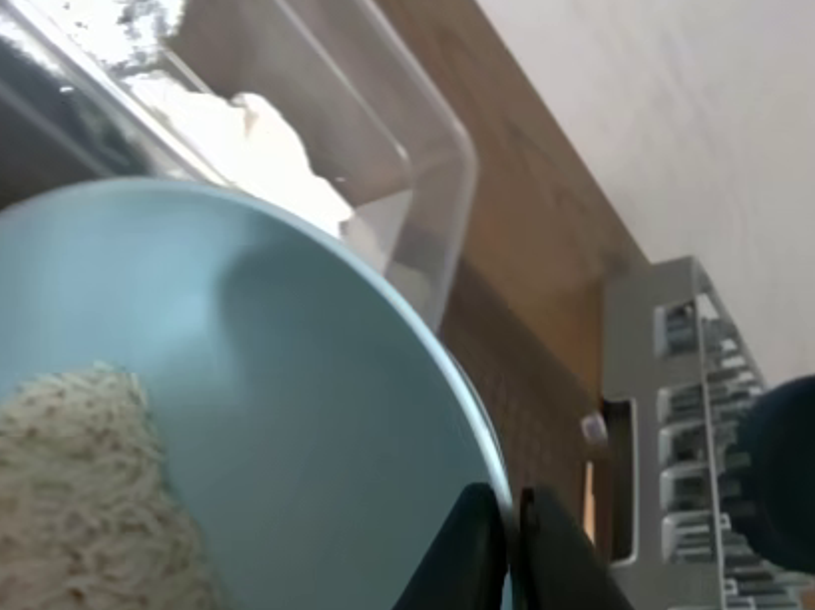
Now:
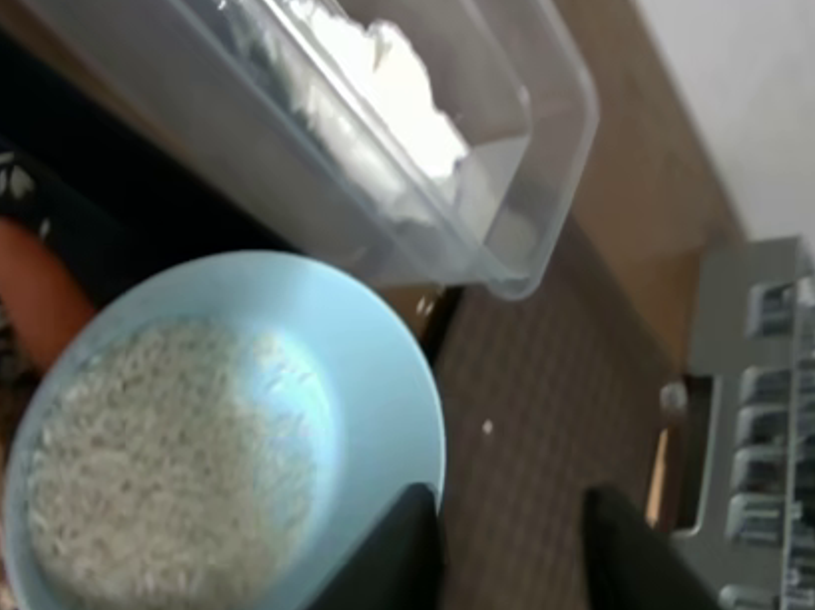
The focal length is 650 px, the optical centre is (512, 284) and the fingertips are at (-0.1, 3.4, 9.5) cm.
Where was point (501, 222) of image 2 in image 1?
[393, 275]
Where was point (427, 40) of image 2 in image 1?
[298, 108]
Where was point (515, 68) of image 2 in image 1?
[387, 125]
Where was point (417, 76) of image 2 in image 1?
[292, 144]
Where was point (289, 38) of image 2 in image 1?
[135, 118]
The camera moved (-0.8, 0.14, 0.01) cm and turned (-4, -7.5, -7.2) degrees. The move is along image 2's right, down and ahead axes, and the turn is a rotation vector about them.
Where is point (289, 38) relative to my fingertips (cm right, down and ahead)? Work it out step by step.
In image 1: (135, 118)
Lens distortion: small, but there's too little parallax to triangulate reliably
Estimated depth: about 17.7 cm
Right of the camera = (x - centre x) * depth / focal length = (289 - 512) * 17.7 / 650 = -6.1 cm
Down from the camera = (y - centre y) * depth / focal length = (38 - 284) * 17.7 / 650 = -6.7 cm
Offset = (right, down, depth) - fingertips = (-6.1, -6.7, 17.7) - (-0.1, 3.4, 9.5) = (-6.0, -10.1, 8.2) cm
If I closed now, would that point be between the fingertips? no
